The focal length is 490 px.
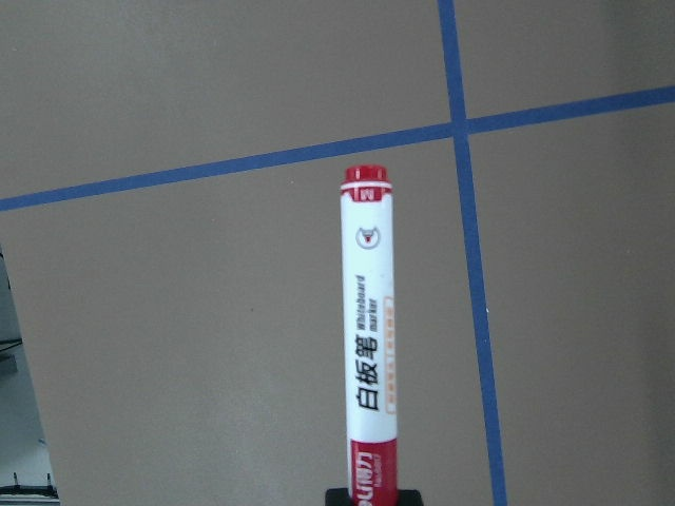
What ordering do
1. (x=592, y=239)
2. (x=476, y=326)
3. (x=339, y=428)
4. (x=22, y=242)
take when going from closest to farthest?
(x=592, y=239) → (x=476, y=326) → (x=339, y=428) → (x=22, y=242)

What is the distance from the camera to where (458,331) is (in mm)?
356

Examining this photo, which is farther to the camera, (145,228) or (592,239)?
(145,228)

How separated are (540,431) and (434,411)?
77mm

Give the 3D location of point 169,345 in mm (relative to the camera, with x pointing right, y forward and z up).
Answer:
(-140, 406, -75)

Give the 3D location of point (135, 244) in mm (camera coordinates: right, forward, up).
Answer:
(-164, 398, 9)

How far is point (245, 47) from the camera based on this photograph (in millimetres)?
355

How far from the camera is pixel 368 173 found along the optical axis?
0.399ft

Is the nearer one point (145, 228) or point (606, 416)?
point (606, 416)

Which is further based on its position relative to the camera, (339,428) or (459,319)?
(339,428)

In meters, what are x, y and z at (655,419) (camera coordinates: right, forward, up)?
(0.220, 0.337, -0.114)

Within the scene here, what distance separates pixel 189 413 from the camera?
16.24 inches

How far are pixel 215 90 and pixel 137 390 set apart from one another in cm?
25.8

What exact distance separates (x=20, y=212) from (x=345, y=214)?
39.9cm

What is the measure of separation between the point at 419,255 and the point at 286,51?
0.572ft

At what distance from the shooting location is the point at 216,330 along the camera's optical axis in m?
0.395

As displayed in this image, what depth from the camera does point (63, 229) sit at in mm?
409

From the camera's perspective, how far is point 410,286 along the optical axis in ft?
1.174

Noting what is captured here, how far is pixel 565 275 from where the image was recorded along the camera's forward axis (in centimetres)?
33.5

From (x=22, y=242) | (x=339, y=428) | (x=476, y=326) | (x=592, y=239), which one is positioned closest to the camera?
(x=592, y=239)

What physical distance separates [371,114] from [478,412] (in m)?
0.231

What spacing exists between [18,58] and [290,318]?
11.97 inches

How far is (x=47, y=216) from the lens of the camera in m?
0.410
